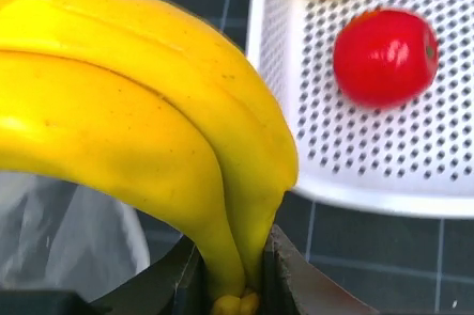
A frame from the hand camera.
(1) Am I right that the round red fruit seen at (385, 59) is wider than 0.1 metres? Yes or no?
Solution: No
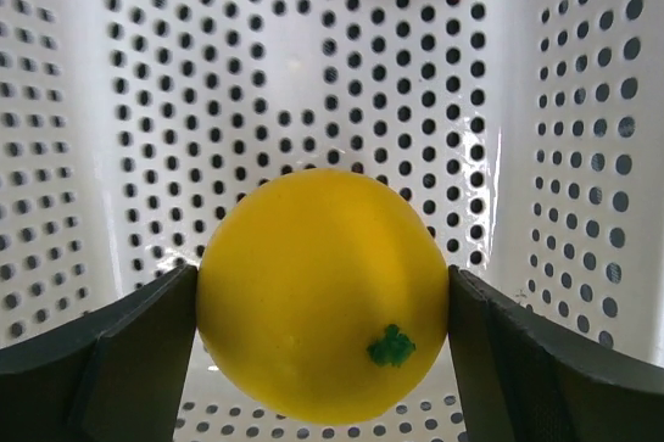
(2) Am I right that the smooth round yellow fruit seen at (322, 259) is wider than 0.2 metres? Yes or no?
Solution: No
